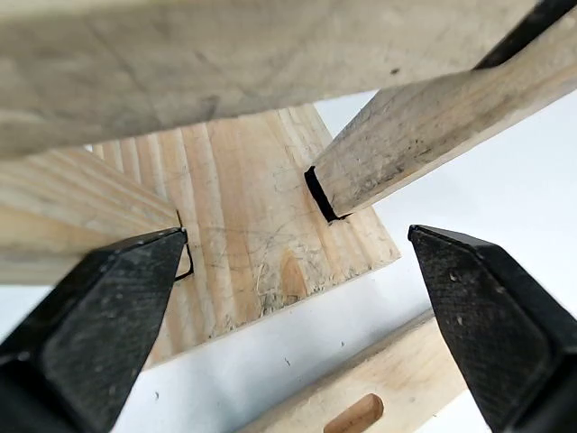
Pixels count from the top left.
How far away from the viewer does the spot at (452, 261) sit? Reply in plain English. The spot at (452, 261) appears at a camera distance of 0.074 m.
Camera distance of the spot at (215, 179)? Reply in plain English. Seen from the camera, the spot at (215, 179) lies at a depth of 0.156 m.
At what distance from the camera does the spot at (216, 58) appear? Reply in plain English. The distance from the camera to the spot at (216, 58) is 0.047 m.
I'd like to know which is nearer the camera: the spot at (444, 304) or the spot at (194, 267). Reply in plain English. When the spot at (444, 304) and the spot at (194, 267) are compared by distance to the camera, the closer is the spot at (444, 304).
Say the depth of the spot at (369, 163). Reply in plain English. Relative to the camera, the spot at (369, 163) sits at a depth of 0.118 m.
